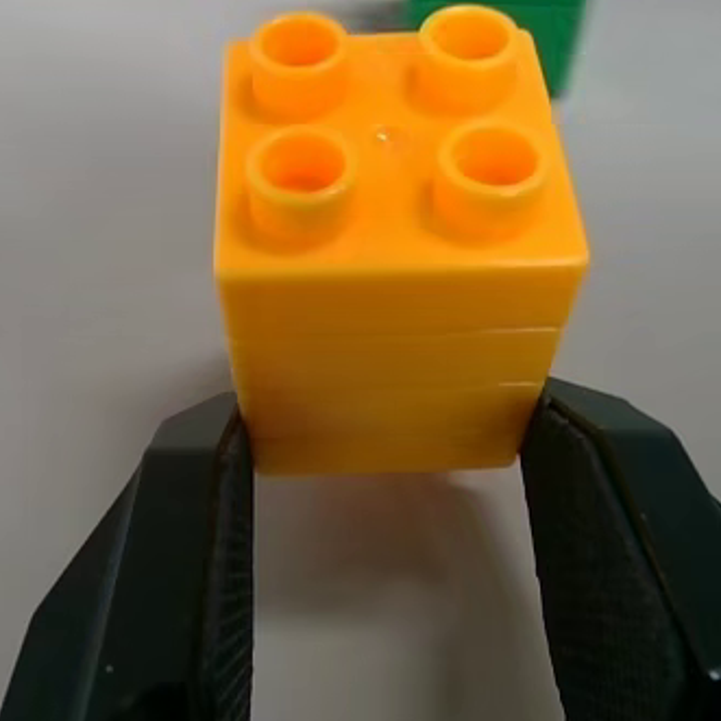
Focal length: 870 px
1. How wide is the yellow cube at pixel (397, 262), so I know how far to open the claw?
approximately 0.034m
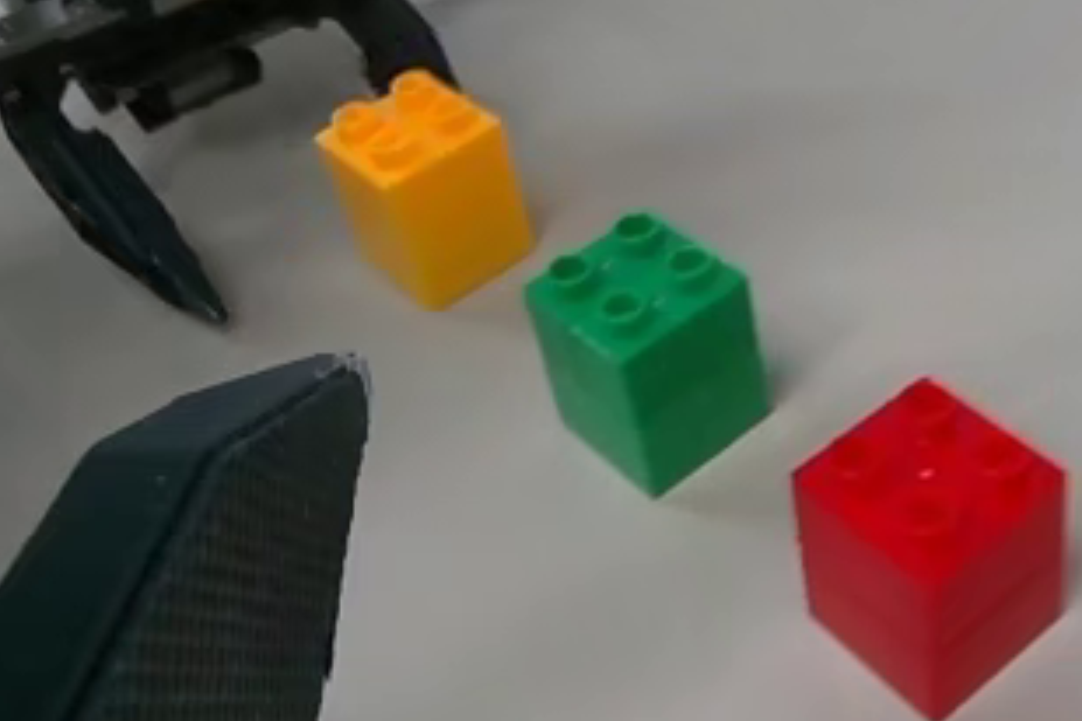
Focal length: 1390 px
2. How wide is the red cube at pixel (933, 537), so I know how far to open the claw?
approximately 0.046m
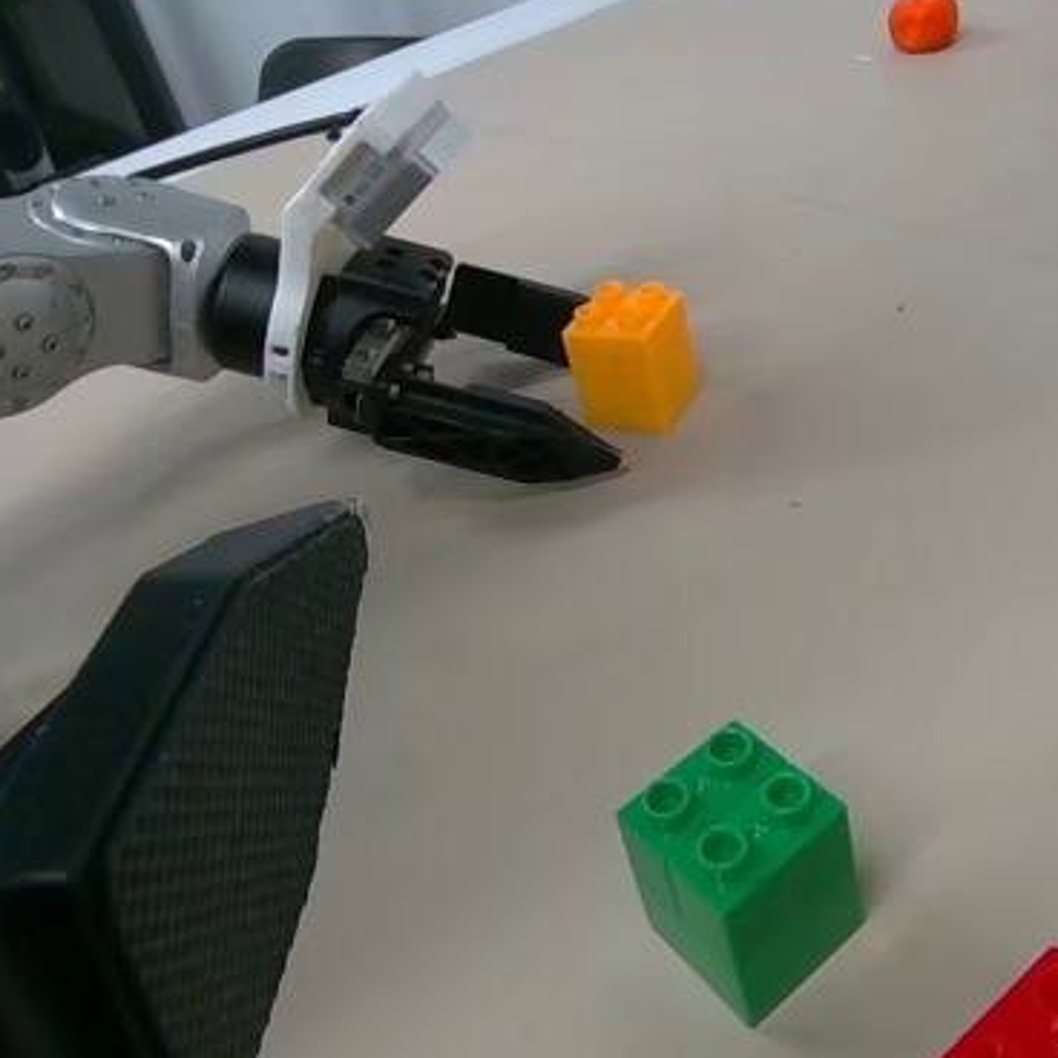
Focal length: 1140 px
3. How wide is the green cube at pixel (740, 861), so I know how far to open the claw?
approximately 0.046m
